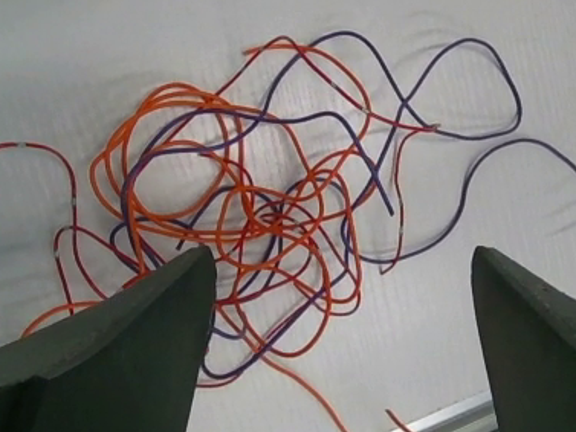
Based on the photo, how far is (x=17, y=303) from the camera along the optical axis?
0.244 metres

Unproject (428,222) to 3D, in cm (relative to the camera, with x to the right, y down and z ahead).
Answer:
(6.7, 0.4, 29.0)

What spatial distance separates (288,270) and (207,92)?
0.284 feet

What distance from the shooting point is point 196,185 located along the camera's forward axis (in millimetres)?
258

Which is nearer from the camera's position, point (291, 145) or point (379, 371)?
point (291, 145)

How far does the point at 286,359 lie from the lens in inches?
10.94

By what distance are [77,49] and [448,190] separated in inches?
7.01

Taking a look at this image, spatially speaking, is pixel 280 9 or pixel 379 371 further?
pixel 379 371

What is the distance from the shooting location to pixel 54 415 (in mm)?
75

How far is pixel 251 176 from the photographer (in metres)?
0.264

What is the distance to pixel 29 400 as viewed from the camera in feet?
0.227

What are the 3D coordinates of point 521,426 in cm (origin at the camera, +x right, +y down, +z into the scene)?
(4.3, 3.9, 10.8)

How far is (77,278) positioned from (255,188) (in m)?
0.080

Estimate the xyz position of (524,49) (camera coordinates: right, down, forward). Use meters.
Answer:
(0.120, -0.085, 0.296)

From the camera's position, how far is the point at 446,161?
0.950 feet

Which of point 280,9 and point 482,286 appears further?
point 280,9

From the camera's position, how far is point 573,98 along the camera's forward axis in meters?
0.307

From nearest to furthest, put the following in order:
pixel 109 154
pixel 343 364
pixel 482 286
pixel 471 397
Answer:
pixel 482 286, pixel 109 154, pixel 343 364, pixel 471 397

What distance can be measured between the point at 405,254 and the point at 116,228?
0.133 meters

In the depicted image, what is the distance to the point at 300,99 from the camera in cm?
26.6

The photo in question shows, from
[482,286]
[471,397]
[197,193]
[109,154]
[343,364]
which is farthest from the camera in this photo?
[471,397]

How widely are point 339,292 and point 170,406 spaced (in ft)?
0.555
